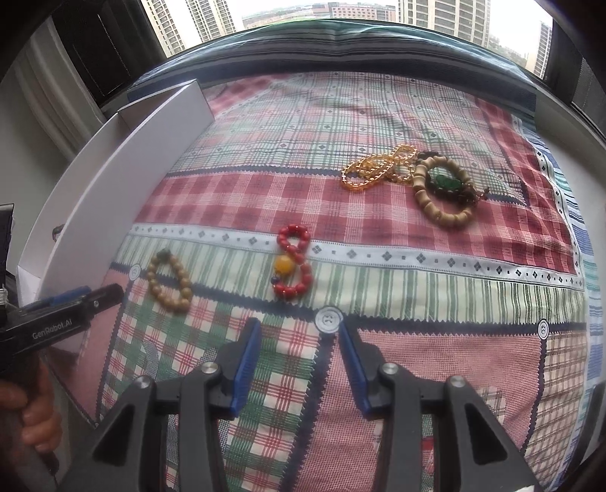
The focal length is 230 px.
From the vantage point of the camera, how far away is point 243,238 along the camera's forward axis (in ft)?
0.771

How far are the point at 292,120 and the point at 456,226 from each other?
0.281 m

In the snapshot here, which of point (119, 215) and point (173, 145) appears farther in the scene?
point (173, 145)

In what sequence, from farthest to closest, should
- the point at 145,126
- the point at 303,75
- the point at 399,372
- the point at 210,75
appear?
the point at 210,75
the point at 303,75
the point at 145,126
the point at 399,372

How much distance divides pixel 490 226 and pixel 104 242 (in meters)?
0.492

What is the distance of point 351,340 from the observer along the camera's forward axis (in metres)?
0.102

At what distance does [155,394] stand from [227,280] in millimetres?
158

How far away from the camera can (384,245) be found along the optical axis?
20.6 cm

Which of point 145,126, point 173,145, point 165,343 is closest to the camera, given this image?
point 165,343

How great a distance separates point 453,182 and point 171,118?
41.2 centimetres

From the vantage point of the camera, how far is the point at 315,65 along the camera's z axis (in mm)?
379

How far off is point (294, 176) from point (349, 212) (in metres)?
0.083

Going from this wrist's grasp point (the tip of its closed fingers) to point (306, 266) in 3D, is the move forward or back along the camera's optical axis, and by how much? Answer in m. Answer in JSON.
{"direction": "forward", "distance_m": 0.070}

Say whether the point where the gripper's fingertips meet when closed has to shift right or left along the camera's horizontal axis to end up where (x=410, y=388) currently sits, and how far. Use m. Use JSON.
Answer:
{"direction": "right", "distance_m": 0.038}

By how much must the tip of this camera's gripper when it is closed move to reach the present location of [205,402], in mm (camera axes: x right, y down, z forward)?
(-32, 10, -67)

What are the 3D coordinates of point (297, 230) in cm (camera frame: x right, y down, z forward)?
(-0.1, -3.1, 22.5)

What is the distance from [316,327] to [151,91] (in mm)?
809

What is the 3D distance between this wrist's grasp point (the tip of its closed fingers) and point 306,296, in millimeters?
70

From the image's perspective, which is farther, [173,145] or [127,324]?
[173,145]

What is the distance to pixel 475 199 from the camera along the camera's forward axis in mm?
192

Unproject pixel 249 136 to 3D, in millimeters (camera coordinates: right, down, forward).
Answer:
(-76, -195, 319)

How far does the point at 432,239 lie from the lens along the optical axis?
0.201 metres

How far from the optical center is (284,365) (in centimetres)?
17.5

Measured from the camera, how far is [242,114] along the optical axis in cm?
35.7

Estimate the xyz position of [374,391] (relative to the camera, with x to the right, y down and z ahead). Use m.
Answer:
(0.028, 0.047, 0.072)

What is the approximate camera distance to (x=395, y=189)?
0.233 meters
